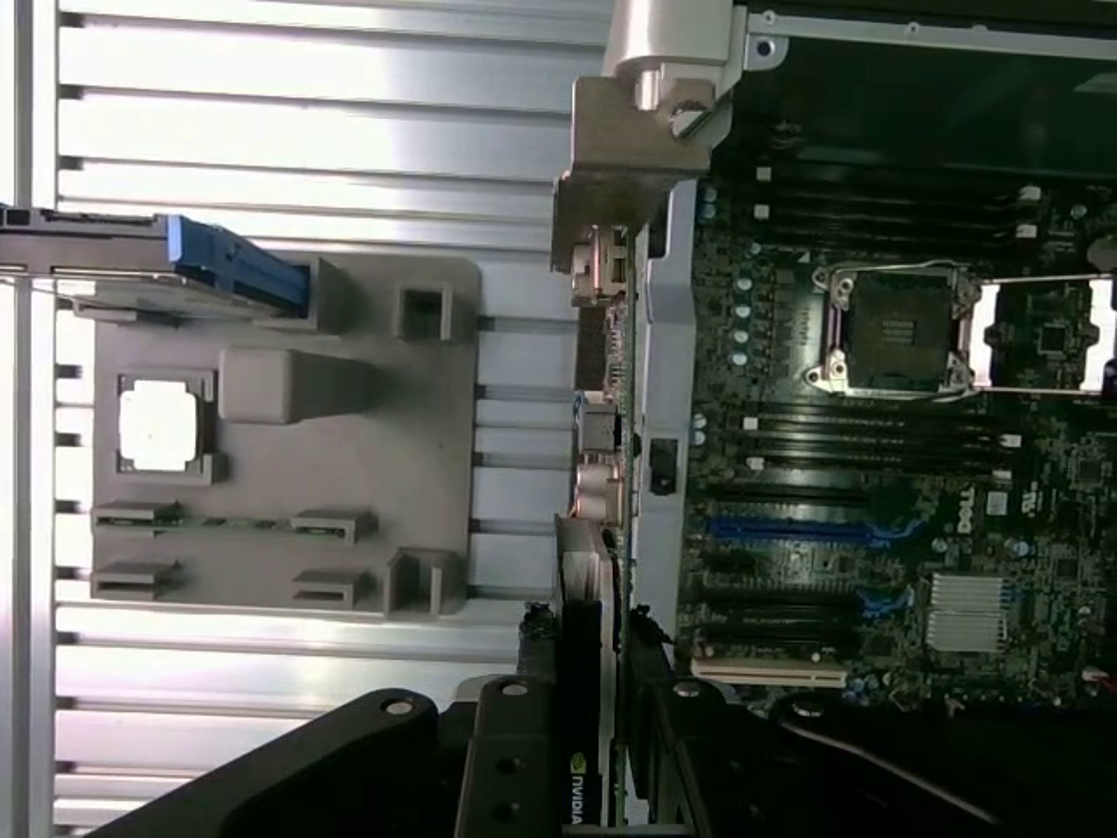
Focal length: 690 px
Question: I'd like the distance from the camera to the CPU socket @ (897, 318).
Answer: The depth is 38.5 cm.

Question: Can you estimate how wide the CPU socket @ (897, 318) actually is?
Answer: Maybe 8.1 cm.

